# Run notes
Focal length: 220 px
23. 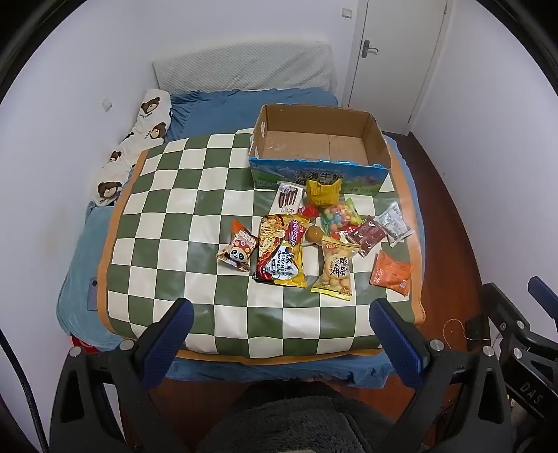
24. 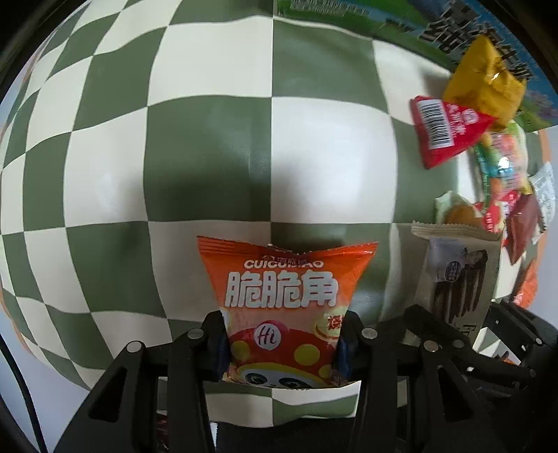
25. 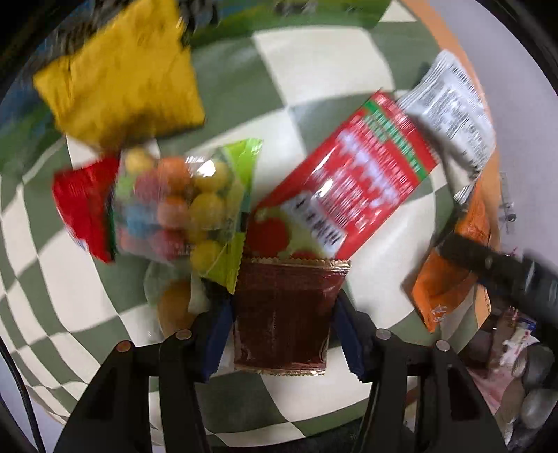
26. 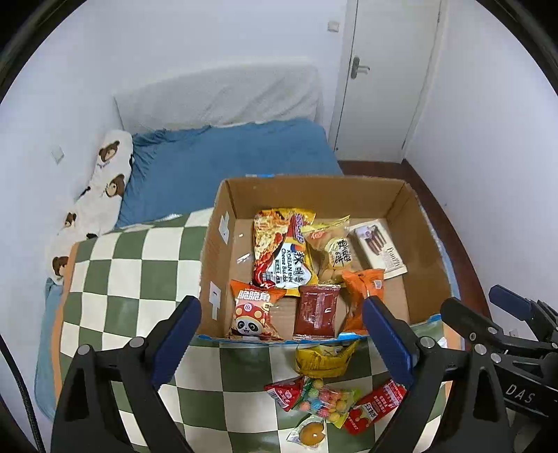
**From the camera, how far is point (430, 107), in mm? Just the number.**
1265

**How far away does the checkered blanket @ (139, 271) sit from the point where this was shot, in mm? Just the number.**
319

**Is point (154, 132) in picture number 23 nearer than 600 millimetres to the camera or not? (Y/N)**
N

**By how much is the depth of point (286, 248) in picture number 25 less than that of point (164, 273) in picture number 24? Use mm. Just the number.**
26

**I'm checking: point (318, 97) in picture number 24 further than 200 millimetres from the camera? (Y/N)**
N

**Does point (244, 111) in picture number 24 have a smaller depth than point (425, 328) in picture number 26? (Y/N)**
Y

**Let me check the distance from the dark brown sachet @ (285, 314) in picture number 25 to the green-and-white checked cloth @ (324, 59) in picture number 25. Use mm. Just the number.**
145

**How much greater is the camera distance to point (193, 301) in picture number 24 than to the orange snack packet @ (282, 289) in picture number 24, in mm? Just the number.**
58

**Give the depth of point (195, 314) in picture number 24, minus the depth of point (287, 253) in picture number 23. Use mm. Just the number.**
-306

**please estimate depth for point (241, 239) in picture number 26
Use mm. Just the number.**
382

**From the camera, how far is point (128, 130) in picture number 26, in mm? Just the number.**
1178

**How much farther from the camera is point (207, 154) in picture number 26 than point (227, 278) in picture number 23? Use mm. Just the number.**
659

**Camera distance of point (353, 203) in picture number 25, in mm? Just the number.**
105

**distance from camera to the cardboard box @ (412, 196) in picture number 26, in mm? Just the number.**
311

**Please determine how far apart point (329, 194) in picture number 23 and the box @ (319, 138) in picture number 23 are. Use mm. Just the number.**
241

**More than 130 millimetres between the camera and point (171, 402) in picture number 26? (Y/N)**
Y

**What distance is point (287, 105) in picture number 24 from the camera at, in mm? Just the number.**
118

